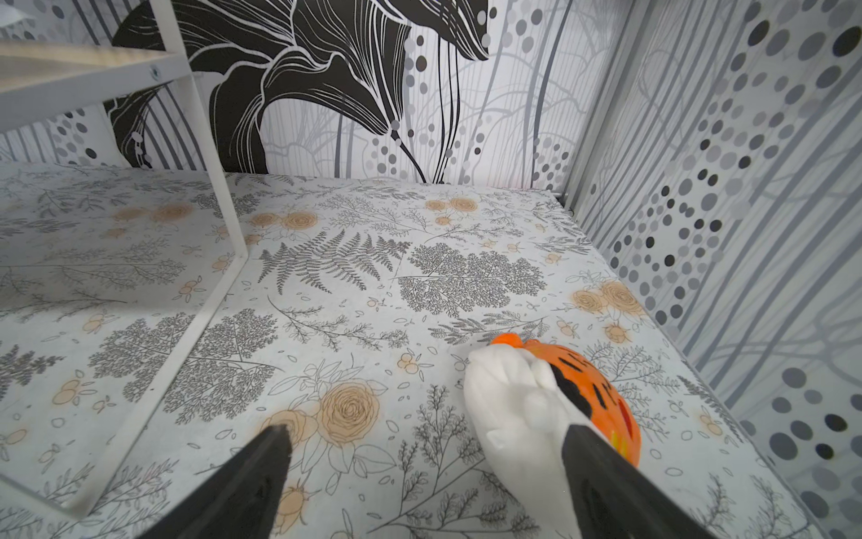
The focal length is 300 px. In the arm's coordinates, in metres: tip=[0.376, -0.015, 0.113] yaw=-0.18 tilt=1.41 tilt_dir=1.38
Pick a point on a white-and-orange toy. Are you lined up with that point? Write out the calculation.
White-and-orange toy: at (508, 405)
Spot straight below the gripper: below the picture
Offset right in the picture ≈ 0.043 m
Offset up in the picture ≈ 0.037 m
Picture right, in the arm's axes = (cos(yaw), sin(yaw)) = (cos(-0.18), sin(-0.18)) = (0.984, -0.179)
Picture up, in the arm's axes = (-sin(yaw), cos(yaw)) = (0.179, 0.984)
Move = offset right × picture right + offset up × picture up = 0.043 × (0.984, -0.179) + 0.037 × (0.179, 0.984) = (0.049, 0.029) m
Goal = tip + move = (0.376, -0.015) + (0.049, 0.029) = (0.425, 0.014) m
Distance to move = √(0.049² + 0.029²) = 0.057 m
Lined up (within 0.02 m)? 0.057 ≥ 0.02, so no
